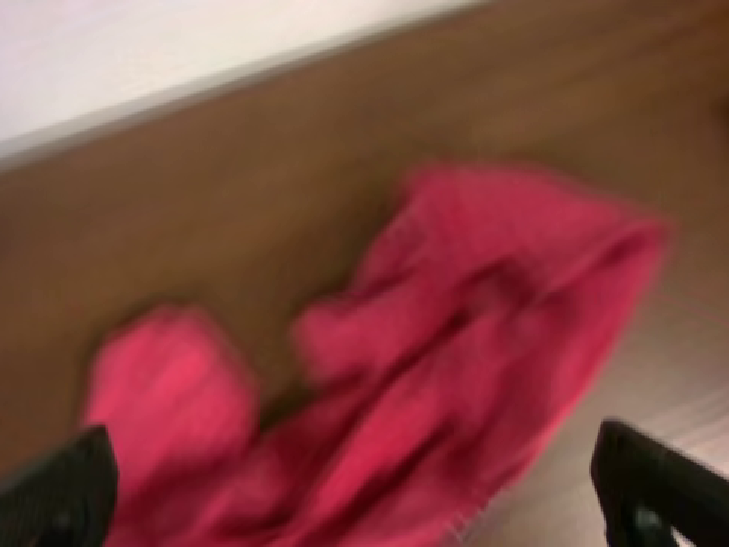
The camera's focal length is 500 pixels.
The distance from the camera to point (260, 35) is 38.3 centimetres.
The depth gap between point (609, 461) and the farther point (176, 266) is 28.0 centimetres.
Point (138, 56) is at a depth of 34.7 centimetres.
The depth of point (643, 359) is 38.0 centimetres.
The distance between the lens and point (542, 351) is 32.2 centimetres.
Taking depth into account, point (138, 56) and point (448, 433) are 33.6 centimetres apart.
Point (448, 433) has a depth from the camera of 31.7 centimetres.
